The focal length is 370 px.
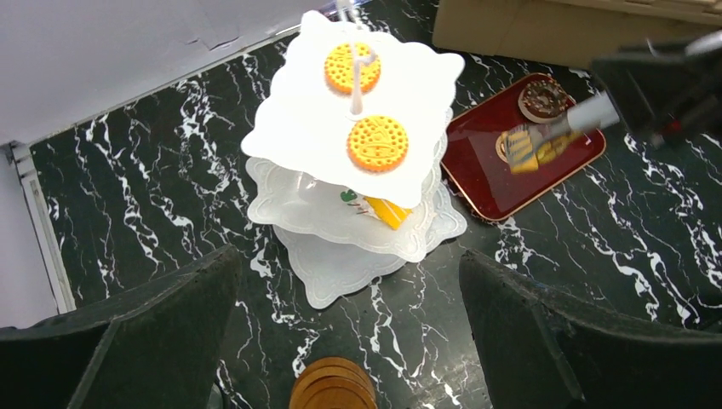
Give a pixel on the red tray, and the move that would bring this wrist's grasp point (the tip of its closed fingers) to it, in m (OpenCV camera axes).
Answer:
(489, 183), offset (0.208, -0.055, 0.406)

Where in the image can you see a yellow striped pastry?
[518, 149]

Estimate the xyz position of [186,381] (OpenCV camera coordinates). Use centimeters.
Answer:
(-4.7, 4.9, 10.2)

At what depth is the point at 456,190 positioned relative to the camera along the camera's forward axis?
1.818 ft

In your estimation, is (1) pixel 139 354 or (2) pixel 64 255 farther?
(2) pixel 64 255

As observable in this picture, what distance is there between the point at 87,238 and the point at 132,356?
581 millimetres

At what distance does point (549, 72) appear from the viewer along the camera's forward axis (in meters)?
0.61

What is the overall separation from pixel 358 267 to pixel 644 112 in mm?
354

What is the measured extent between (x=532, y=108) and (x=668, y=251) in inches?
11.23

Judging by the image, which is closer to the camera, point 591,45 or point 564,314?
point 564,314

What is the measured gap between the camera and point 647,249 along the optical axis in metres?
0.53

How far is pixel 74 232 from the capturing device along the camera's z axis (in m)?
0.54

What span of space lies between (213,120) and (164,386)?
56.7 cm

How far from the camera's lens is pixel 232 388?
0.48 metres

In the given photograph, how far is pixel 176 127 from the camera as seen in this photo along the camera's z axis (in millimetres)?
591

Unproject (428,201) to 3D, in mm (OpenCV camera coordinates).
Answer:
(82, -7, 404)

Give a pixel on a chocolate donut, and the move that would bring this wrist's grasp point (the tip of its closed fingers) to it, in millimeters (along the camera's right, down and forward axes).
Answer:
(542, 100), offset (296, -186, 419)

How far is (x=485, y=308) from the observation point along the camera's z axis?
0.12m

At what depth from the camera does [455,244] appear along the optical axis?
536 mm

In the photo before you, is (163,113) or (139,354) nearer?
(139,354)
